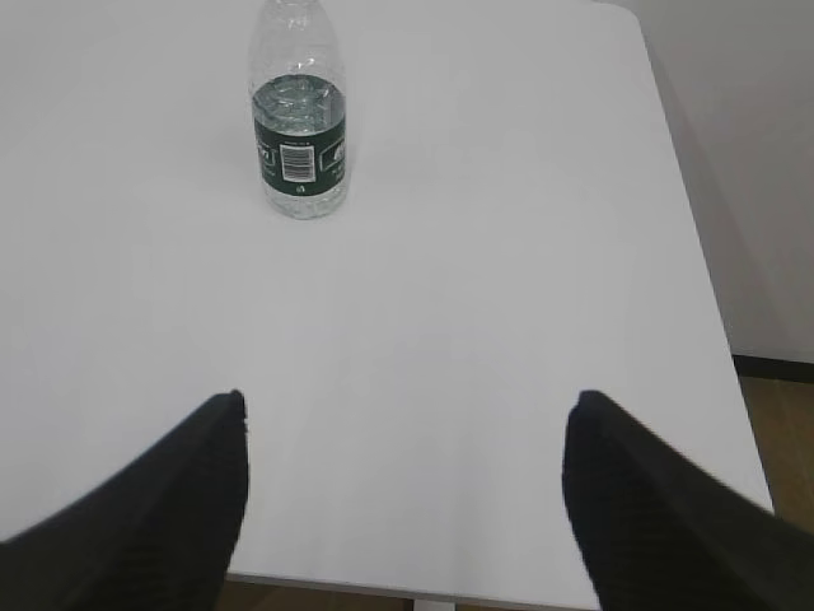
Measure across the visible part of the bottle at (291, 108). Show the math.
True span ≈ 5.8 cm
Opposite edges: (252, 111), (346, 106)
Apparent span = √((346 − 252)² + (111 − 106)²) = 94 px
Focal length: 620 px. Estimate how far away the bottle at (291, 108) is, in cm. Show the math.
Depth = focal length × true span ÷ apparent span = 620 × 5.8 ÷ 94 = 38.3 cm
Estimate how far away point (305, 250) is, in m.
0.431
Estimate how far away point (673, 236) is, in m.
0.470
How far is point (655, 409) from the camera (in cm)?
38.0
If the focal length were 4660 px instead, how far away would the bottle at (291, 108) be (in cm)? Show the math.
Depth = focal length × true span ÷ apparent span = 4660 × 5.8 ÷ 94 = 287.5 cm
